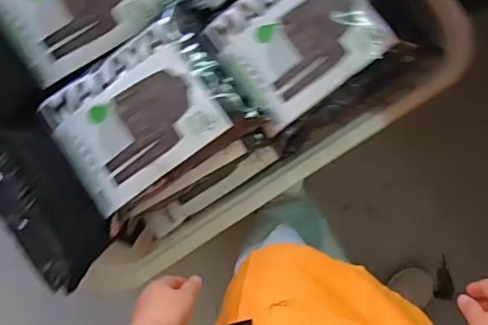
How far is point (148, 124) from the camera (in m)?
0.75
